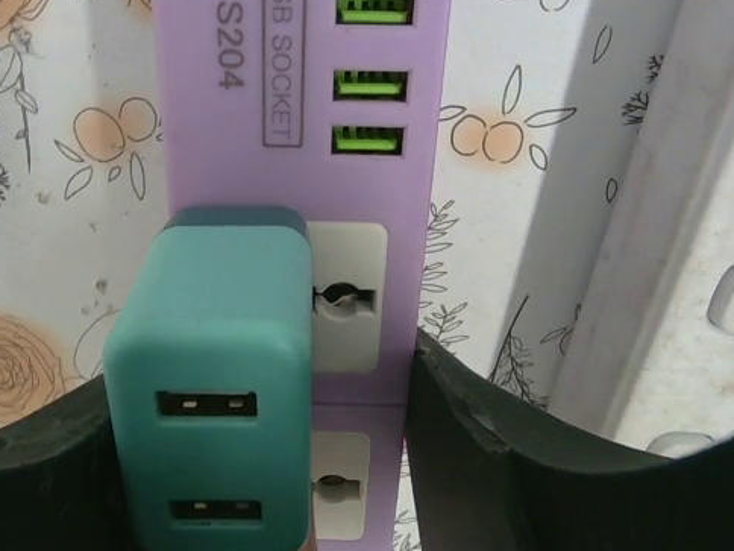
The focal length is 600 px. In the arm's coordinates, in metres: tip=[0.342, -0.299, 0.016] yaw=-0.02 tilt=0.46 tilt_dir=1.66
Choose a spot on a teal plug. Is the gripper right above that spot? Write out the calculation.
Teal plug: pixel (210, 395)
Spot straight below the gripper: (296, 335)
Offset right in the picture ≈ -0.007 m
Offset up in the picture ≈ 0.031 m (as if seen from straight overhead; perspective puts the point's pixel below the landing spot)
Picture right, in the arm's axes = (cos(yaw), sin(yaw)) = (cos(-0.02), sin(-0.02)) = (1.000, -0.020)
Picture up, in the arm's axes = (-sin(yaw), cos(yaw)) = (0.020, 1.000)
Move = offset right × picture right + offset up × picture up = -0.007 × (1.000, -0.020) + 0.031 × (0.020, 1.000) = (-0.006, 0.031) m
New position = tip + move = (0.342, -0.299) + (-0.006, 0.031) = (0.336, -0.268) m
Distance to move = √((-0.006)² + 0.031²) = 0.032 m
Lined up (within 0.02 m)? 0.032 ≥ 0.02, so no
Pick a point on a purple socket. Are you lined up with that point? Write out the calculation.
Purple socket: pixel (297, 47)
Spot straight below the gripper: (296, 335)
Offset right in the picture ≈ 0.003 m
Offset up in the picture ≈ 0.070 m
Picture right, in the arm's axes = (cos(yaw), sin(yaw)) = (cos(-0.02), sin(-0.02)) = (1.000, -0.020)
Picture up, in the arm's axes = (-sin(yaw), cos(yaw)) = (0.020, 1.000)
Move = offset right × picture right + offset up × picture up = 0.003 × (1.000, -0.020) + 0.070 × (0.020, 1.000) = (0.004, 0.070) m
New position = tip + move = (0.342, -0.299) + (0.004, 0.070) = (0.346, -0.229) m
Distance to move = √(0.004² + 0.070²) = 0.070 m
Lined up (within 0.02 m)? 0.070 ≥ 0.02, so no
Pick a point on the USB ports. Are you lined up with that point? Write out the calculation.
USB ports: pixel (375, 9)
Spot straight below the gripper: (296, 335)
Offset right in the picture ≈ 0.014 m
Offset up in the picture ≈ 0.075 m
Picture right, in the arm's axes = (cos(yaw), sin(yaw)) = (cos(-0.02), sin(-0.02)) = (1.000, -0.020)
Picture up, in the arm's axes = (-sin(yaw), cos(yaw)) = (0.020, 1.000)
Move = offset right × picture right + offset up × picture up = 0.014 × (1.000, -0.020) + 0.075 × (0.020, 1.000) = (0.015, 0.075) m
New position = tip + move = (0.342, -0.299) + (0.015, 0.075) = (0.357, -0.224) m
Distance to move = √(0.015² + 0.075²) = 0.076 m
Lined up (within 0.02 m)? 0.076 ≥ 0.02, so no
